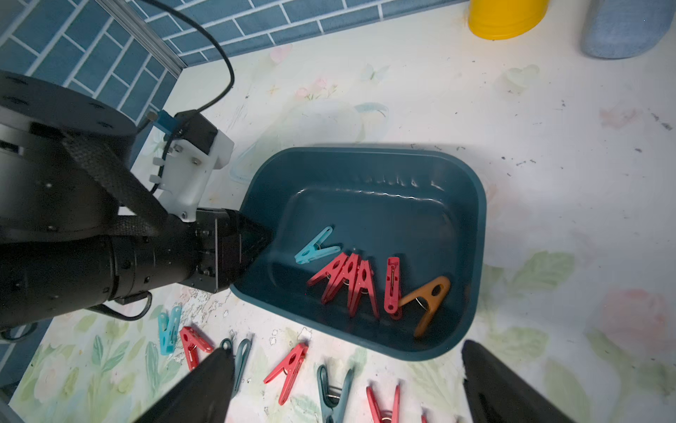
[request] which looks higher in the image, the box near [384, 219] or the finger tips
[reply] the box near [384, 219]
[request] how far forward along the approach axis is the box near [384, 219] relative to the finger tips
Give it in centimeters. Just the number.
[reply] 18.8
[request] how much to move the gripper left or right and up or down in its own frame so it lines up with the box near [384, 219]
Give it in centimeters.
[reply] right by 5.0, then down by 3.8
